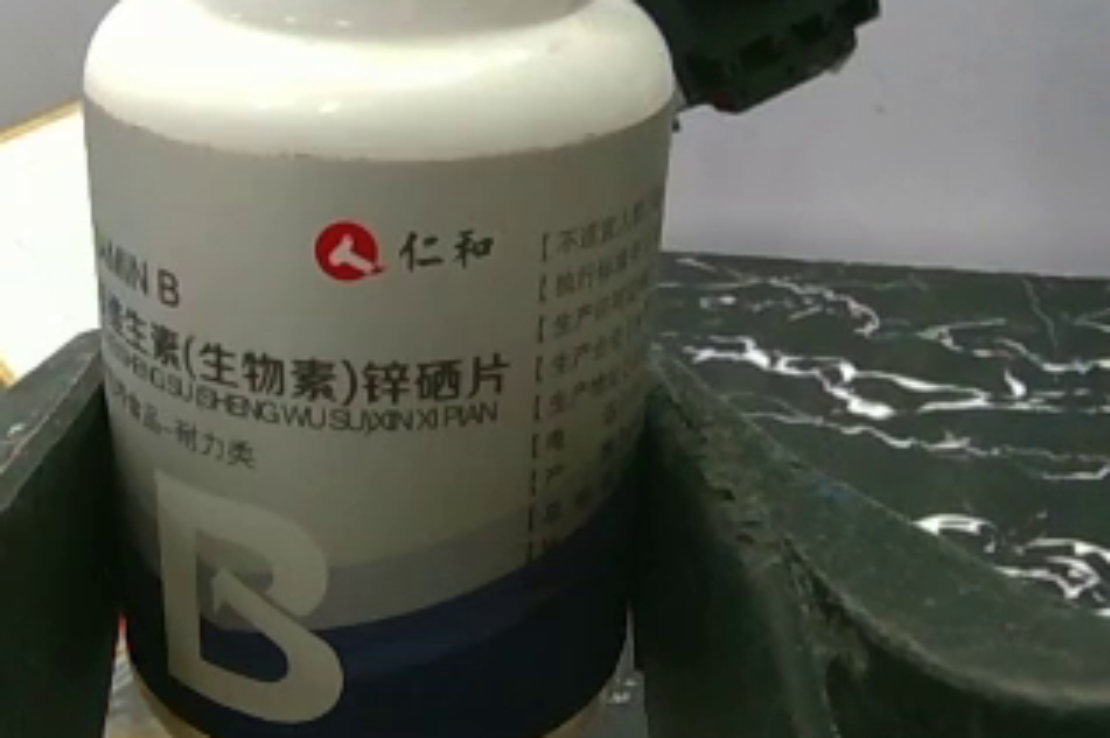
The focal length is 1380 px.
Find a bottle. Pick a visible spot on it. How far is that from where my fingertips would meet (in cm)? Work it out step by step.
Where the fingertips would meet: at (377, 386), depth ≈ 14.9 cm
Bottle: at (376, 131), depth ≈ 9.8 cm
Forward = object depth - fingertip depth = 9.8 - 14.9 = -5.1 cm
Right of the fingertips ≈ 0.1 cm
Down from the fingertips ≈ -2.5 cm
Distance = √(forward² + right² + down²) = √((-5.1)² + 0.1² + (-2.5)²) = 5.7 cm
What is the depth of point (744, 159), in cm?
81.2
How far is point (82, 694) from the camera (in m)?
0.122
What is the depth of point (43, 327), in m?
0.718
